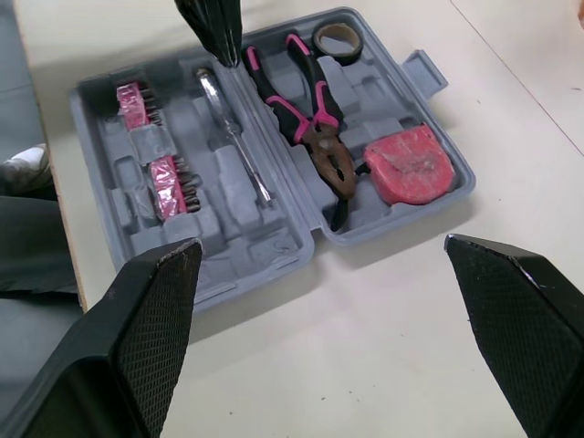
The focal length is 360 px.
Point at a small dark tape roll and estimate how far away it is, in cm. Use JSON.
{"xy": [335, 31], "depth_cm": 31.4}
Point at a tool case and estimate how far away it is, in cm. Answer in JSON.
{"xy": [254, 242], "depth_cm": 23.7}
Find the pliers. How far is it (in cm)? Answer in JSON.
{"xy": [317, 132], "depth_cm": 27.1}
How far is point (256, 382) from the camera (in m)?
0.213
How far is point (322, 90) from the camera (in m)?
0.281
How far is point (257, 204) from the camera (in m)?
0.244
